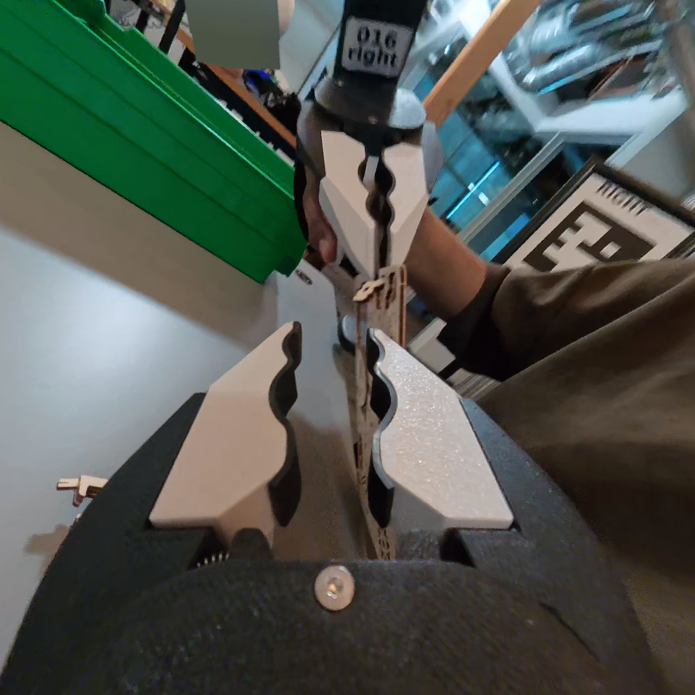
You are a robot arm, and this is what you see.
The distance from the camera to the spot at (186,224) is 34.3cm.
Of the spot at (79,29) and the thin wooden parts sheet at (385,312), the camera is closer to the thin wooden parts sheet at (385,312).
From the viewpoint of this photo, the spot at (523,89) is 337.4cm away.
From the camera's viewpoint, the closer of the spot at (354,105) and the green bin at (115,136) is the spot at (354,105).
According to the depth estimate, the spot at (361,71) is 22.8cm from the camera.
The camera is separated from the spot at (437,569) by 5.1cm.
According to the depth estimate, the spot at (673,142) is 246.8cm from the camera.
